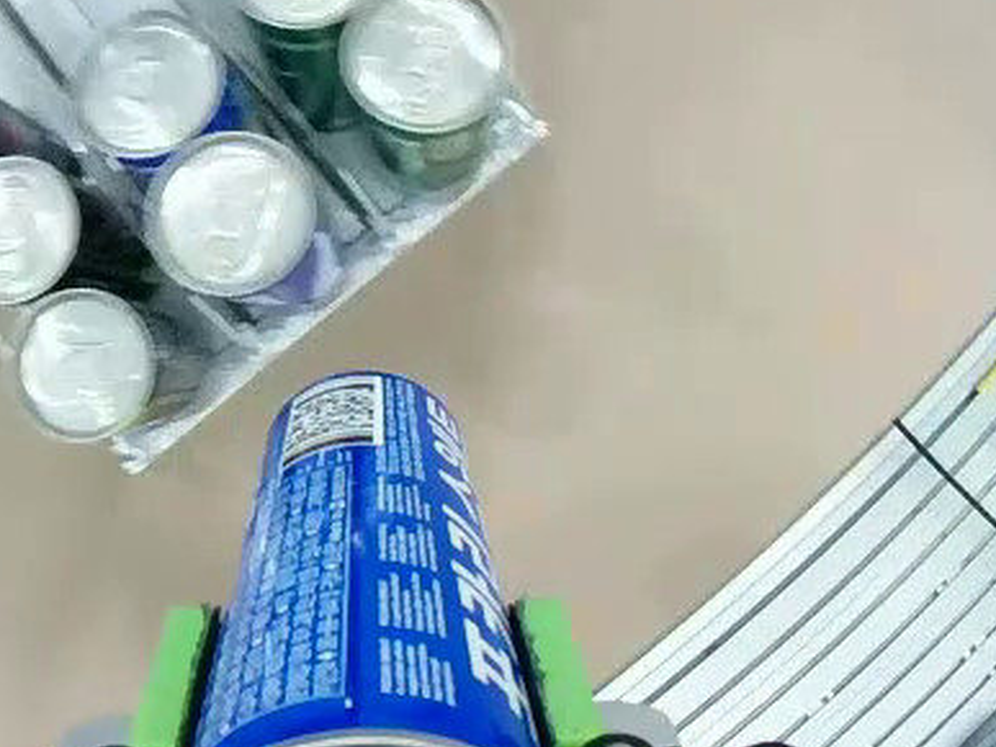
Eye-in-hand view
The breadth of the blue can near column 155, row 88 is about 50 mm.
